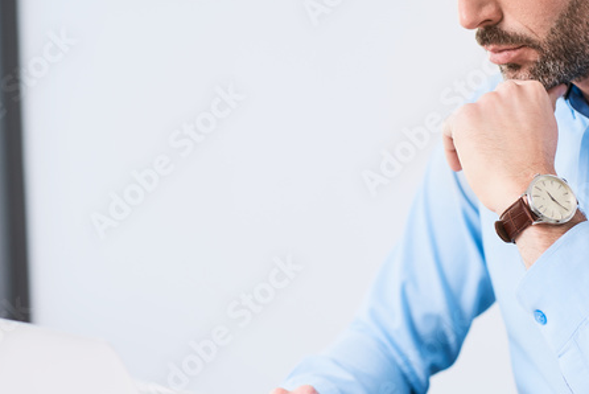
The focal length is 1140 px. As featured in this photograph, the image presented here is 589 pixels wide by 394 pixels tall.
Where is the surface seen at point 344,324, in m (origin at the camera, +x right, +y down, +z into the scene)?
(0.10, 0.27, 2.39)

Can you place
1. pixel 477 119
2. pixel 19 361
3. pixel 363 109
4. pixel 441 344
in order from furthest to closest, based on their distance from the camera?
pixel 363 109
pixel 441 344
pixel 477 119
pixel 19 361

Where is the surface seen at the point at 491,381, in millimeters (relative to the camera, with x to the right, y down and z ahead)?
(382, 356, 2215)

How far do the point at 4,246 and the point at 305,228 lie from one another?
2.50ft

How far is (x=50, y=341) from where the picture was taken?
0.77 m

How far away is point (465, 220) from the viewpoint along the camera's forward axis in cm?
140

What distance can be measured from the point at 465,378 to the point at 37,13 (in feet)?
4.17

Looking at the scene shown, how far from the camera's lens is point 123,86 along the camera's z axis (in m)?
2.59

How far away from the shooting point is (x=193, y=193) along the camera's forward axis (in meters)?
2.56

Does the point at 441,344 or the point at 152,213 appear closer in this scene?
the point at 441,344

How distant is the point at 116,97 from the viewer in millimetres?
2599

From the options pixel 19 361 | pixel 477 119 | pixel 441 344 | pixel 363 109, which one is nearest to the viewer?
pixel 19 361

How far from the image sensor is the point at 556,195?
1.04 meters

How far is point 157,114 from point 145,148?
0.28 ft

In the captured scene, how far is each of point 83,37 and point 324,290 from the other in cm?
81

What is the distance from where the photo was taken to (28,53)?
2636mm

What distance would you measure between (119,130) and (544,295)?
1.73 metres

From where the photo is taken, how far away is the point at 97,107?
2627mm

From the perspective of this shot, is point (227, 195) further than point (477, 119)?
Yes

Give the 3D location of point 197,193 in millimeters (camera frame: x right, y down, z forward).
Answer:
(-218, -8, 2555)

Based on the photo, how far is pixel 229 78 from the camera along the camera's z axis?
2470 millimetres

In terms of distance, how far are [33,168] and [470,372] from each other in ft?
3.75

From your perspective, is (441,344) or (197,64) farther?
(197,64)
